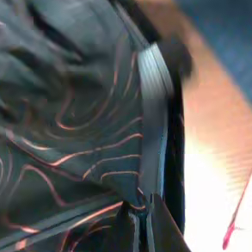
Pixel (150, 134) is it farther from camera than the jersey located at (23, 133)? Write 1 for yes and 0 for no.
Answer: 0
Tell me the distance from the camera to pixel (135, 2). Answer in inches. Roughly is fine.
Answer: Roughly 10 inches from the viewpoint.
Find the depth of pixel (69, 76). Answer in inches. Roughly is fine.
Answer: I'd estimate 11 inches.
how far away is pixel (155, 12) from the camera in this shot
Answer in inches. Roughly is fine.
Answer: It's 10 inches away.
Is distance camera to pixel (14, 141) smaller than 20 inches? Write 1 for yes and 0 for no.
Answer: 1
From where this photo was taken, how far away is pixel (90, 171)? Answer in inches. Roughly is fine.
Answer: About 11 inches.
Depth reading at pixel (19, 219)? Answer in inches. Roughly is fine.
Answer: Roughly 12 inches from the viewpoint.
